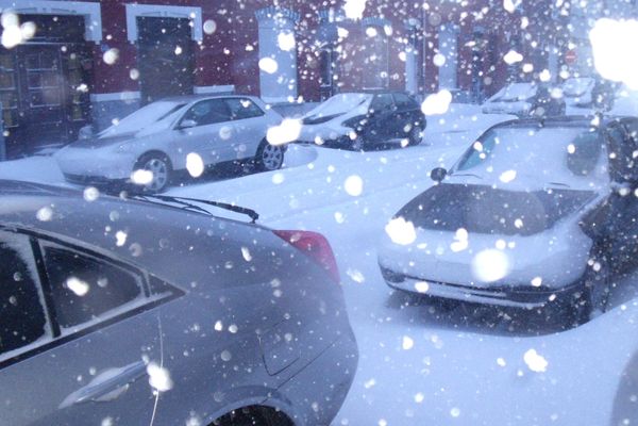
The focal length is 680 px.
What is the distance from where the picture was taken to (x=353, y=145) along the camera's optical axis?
623 inches

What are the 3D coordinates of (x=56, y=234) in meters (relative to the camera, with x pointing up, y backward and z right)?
(-0.07, -2.15, -0.83)

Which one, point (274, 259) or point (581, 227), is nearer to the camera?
point (274, 259)

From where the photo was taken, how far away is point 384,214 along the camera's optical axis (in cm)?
903

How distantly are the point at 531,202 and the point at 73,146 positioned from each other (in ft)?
29.1

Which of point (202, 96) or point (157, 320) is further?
point (202, 96)

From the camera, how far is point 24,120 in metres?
15.6

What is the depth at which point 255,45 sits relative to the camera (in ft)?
67.3

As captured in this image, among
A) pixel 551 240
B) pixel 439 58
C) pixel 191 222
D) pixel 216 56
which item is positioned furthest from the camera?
pixel 439 58

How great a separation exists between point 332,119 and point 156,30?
18.5 ft

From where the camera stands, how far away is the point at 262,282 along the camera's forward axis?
270cm

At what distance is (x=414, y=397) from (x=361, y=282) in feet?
7.37

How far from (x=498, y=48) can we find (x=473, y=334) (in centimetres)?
3166

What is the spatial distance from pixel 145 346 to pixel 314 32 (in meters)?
21.3

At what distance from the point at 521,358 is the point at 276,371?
2.48 metres

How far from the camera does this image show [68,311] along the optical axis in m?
2.09

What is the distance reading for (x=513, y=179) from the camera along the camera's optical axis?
573cm

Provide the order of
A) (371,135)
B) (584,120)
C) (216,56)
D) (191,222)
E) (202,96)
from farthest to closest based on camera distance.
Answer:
(216,56) → (371,135) → (202,96) → (584,120) → (191,222)

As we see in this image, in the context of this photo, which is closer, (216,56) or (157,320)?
(157,320)

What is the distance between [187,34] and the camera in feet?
61.4

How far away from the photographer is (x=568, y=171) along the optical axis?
5.75m

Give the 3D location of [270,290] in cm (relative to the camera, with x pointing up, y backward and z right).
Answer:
(-31, -271, -19)

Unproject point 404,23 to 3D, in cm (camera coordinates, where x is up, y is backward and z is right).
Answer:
(748, -2694, 339)
